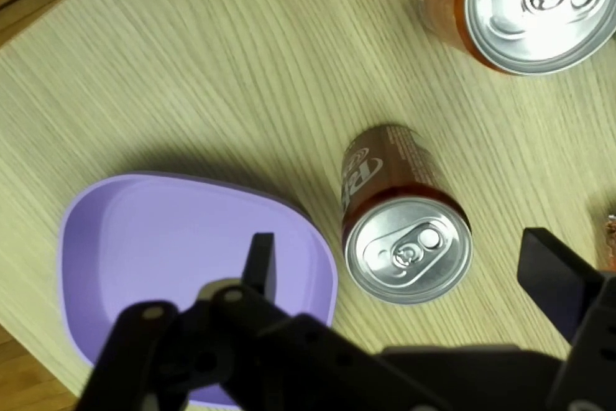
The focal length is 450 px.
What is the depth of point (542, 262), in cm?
14.4
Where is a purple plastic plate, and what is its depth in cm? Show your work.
Position in the image: (157, 230)
Edges: (59, 277), (320, 234)
Span in pixels = √((320 - 59)² + (277 - 234)²) = 265 px
True span ≈ 17.7 cm
Depth = focal length · true span / span in pixels = 450 · 17.7 / 265 = 30.1 cm
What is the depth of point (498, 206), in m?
0.295
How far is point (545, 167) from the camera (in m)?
0.282
